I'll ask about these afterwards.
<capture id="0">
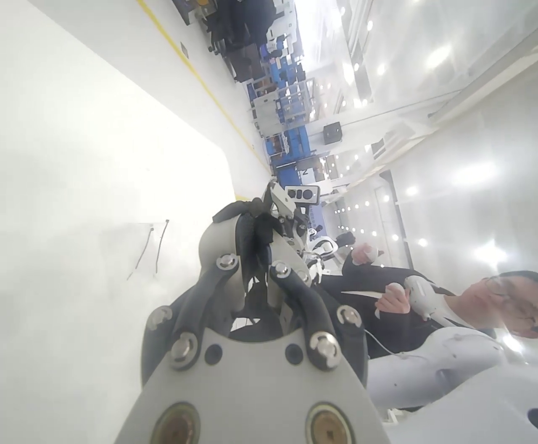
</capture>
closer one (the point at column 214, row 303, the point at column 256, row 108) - The point at column 214, row 303.
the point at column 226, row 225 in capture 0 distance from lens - 0.12 m.
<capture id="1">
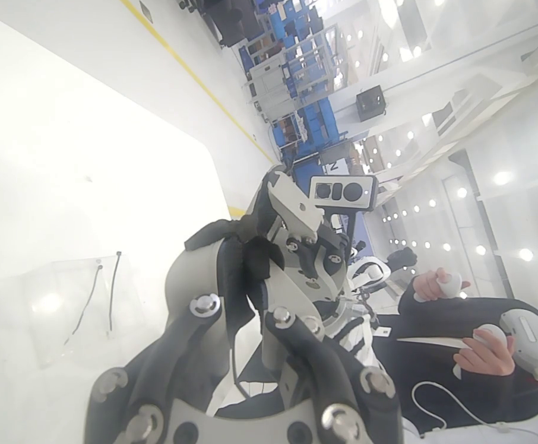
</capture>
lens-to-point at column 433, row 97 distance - 5.56 m.
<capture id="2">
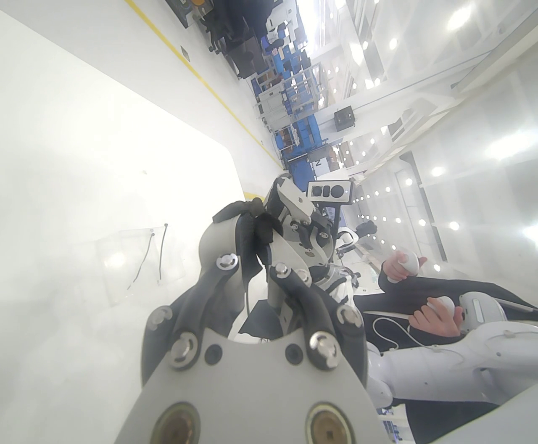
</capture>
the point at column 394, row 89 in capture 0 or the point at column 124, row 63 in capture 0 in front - The point at column 124, row 63 in capture 0.
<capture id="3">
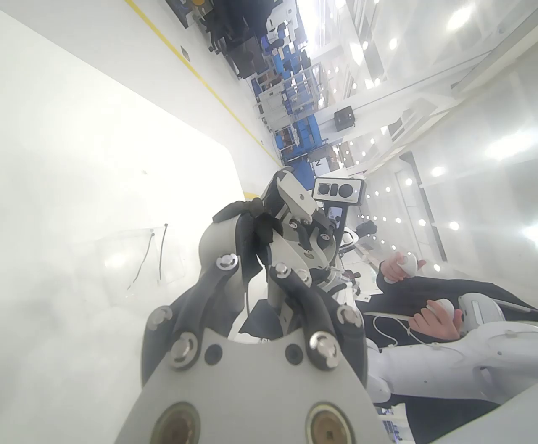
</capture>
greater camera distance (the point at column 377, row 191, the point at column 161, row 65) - The point at column 377, row 191.
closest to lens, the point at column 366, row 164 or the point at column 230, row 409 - The point at column 230, row 409.
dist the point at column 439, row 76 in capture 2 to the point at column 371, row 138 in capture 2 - 1.84 m.
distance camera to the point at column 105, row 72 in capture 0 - 0.33 m.
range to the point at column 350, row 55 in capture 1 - 6.00 m.
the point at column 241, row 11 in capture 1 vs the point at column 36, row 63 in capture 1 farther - The point at column 241, row 11 in capture 1.
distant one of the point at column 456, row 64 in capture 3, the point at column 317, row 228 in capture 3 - The point at column 456, row 64 in capture 3.
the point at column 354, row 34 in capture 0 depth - 5.18 m.
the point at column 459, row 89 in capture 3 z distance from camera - 4.38 m.
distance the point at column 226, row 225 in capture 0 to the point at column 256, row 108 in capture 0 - 5.95 m.
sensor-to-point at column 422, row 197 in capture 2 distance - 5.41 m.
